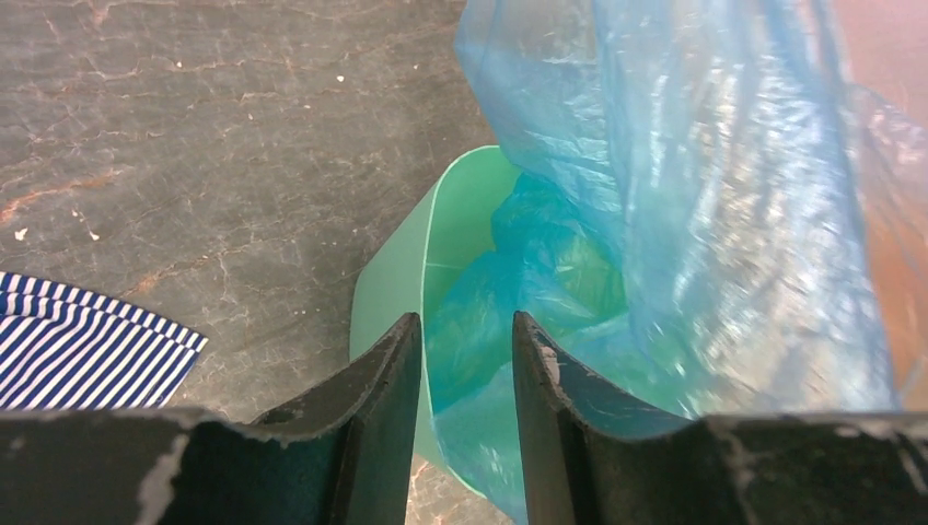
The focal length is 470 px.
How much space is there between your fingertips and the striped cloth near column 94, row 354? Roughly 0.382 metres.
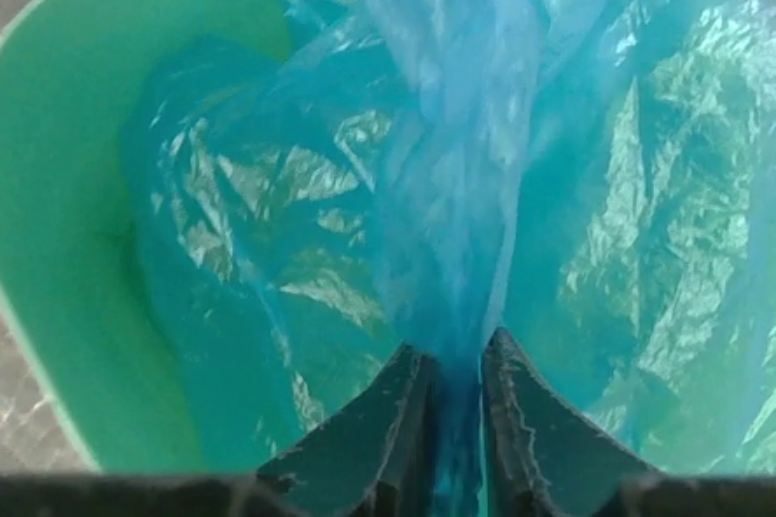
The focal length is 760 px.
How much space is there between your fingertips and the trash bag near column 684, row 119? Roughly 0.102 metres.
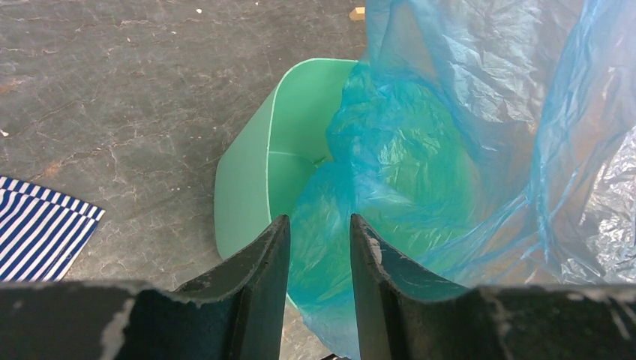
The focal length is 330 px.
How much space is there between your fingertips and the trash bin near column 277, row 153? Roughly 0.368 metres.
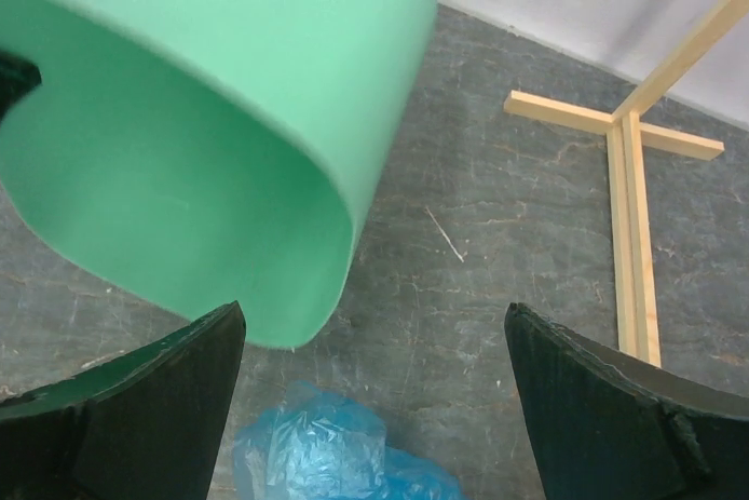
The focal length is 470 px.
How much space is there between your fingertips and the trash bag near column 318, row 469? Roughly 0.154 metres.
